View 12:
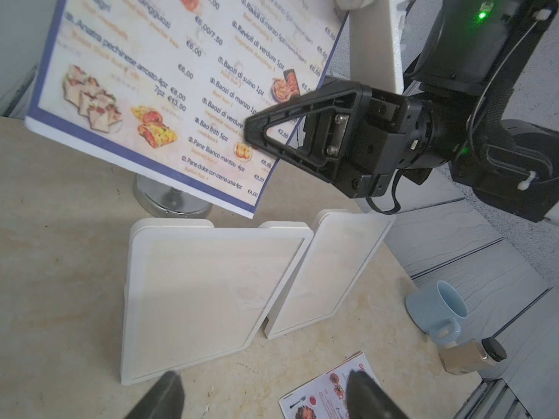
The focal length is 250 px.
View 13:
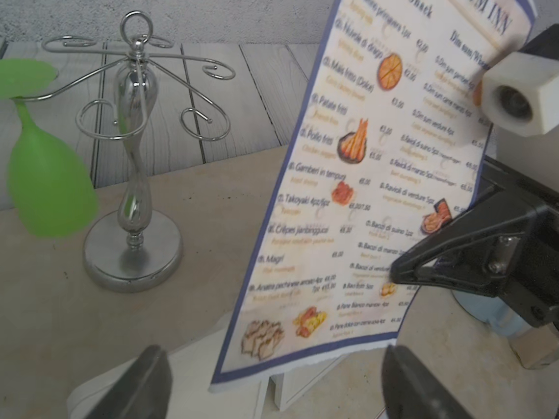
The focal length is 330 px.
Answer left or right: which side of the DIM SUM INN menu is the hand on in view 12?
Right
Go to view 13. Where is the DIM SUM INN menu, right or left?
Right
